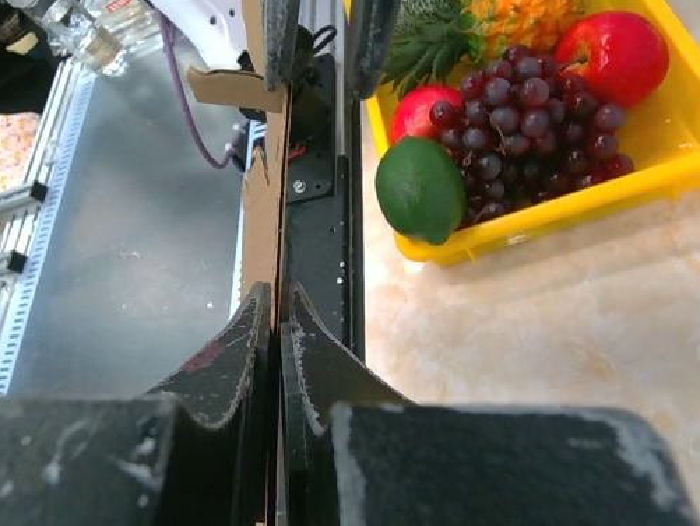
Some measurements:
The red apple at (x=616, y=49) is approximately 75 mm in width.
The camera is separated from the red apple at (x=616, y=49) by 397 mm.
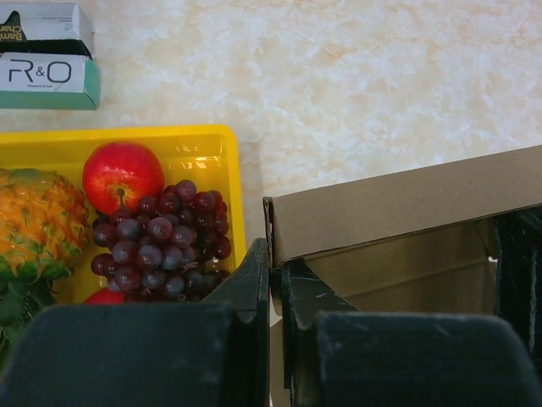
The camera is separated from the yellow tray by 389 mm.
